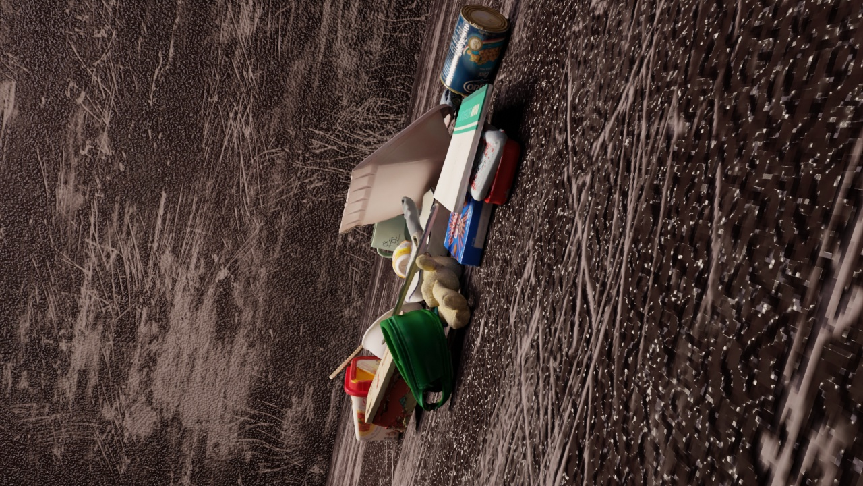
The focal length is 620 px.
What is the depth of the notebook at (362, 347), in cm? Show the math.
Opposite edges: (389, 310), (331, 379)
Real span ≈ 17.4 cm
Span in pixels = √((389 − 331)² + (379 − 310)²) = 90 px
Distance from the camera = focal length × real span ÷ span in pixels = 620 × 17.4 ÷ 90 = 119.9 cm
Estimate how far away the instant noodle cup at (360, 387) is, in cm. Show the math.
Opposite edges: (361, 356), (380, 440)
Real span ≈ 15.4 cm
Span in pixels = √((380 − 361)² + (440 − 356)²) = 86 px
Distance from the camera = focal length × real span ÷ span in pixels = 620 × 15.4 ÷ 86 = 111.0 cm
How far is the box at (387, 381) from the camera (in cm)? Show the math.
Opposite edges: (391, 353), (365, 422)
Real span ≈ 11.3 cm
Span in pixels = √((391 − 365)² + (422 − 353)²) = 74 px
Distance from the camera = focal length × real span ÷ span in pixels = 620 × 11.3 ÷ 74 = 94.7 cm
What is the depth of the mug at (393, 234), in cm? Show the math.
Opposite edges: (370, 246), (409, 232)
Real span ≈ 9.2 cm
Span in pixels = √((409 − 370)² + (246 − 232)²) = 41 px
Distance from the camera = focal length × real span ÷ span in pixels = 620 × 9.2 ÷ 41 = 139.1 cm
